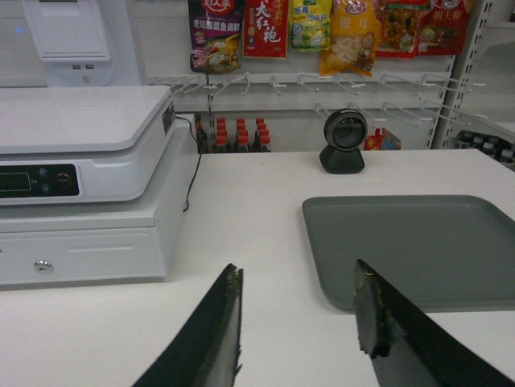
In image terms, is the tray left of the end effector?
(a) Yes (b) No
b
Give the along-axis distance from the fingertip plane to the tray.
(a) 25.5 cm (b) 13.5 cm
a
